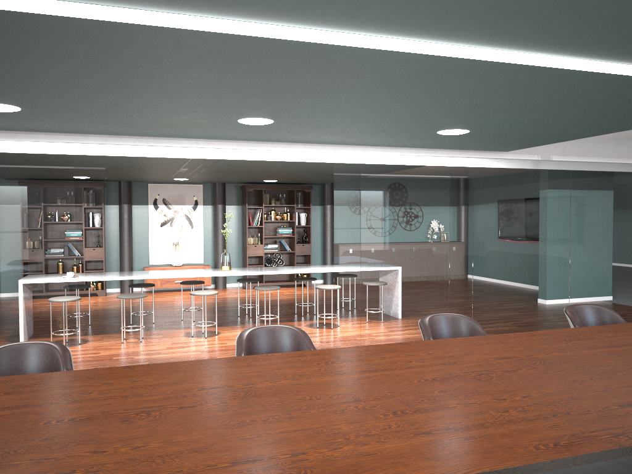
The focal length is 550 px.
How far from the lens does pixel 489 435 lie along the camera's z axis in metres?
1.64

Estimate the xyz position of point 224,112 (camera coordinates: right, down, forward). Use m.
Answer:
(-0.58, -0.80, 3.50)

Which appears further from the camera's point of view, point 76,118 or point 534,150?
point 534,150

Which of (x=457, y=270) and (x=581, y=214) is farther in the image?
(x=581, y=214)

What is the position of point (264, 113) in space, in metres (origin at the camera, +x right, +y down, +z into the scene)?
(-0.33, -0.80, 3.55)

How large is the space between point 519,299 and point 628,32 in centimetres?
430

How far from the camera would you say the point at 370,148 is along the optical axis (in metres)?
5.20

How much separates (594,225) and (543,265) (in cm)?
83

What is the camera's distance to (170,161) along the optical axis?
21.3 feet

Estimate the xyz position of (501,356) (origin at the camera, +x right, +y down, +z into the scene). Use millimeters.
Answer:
(869, 559, 2564)

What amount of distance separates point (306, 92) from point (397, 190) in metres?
2.63

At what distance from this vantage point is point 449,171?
18.3ft

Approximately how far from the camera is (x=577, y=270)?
20.2 ft

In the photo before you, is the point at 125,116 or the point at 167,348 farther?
the point at 167,348

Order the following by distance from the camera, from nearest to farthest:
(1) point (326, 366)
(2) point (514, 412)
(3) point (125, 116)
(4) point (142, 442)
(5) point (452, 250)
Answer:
(4) point (142, 442)
(2) point (514, 412)
(1) point (326, 366)
(3) point (125, 116)
(5) point (452, 250)

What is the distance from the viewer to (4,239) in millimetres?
4319

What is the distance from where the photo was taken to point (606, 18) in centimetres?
186

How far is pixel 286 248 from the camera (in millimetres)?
10701

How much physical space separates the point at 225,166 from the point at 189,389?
5.40 m

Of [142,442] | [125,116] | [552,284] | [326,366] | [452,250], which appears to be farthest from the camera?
[552,284]

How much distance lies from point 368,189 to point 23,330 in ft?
10.6

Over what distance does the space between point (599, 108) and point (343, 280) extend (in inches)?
106

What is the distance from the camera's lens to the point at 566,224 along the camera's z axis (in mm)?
6092
